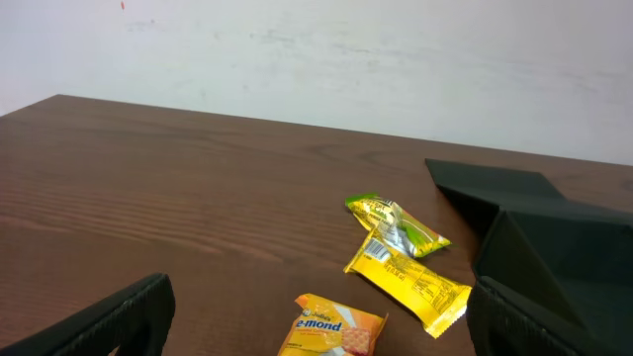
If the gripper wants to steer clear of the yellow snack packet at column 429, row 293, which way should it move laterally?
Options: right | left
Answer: left
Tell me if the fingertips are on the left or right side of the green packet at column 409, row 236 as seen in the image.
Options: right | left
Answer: left
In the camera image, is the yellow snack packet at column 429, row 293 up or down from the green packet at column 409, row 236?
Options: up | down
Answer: down
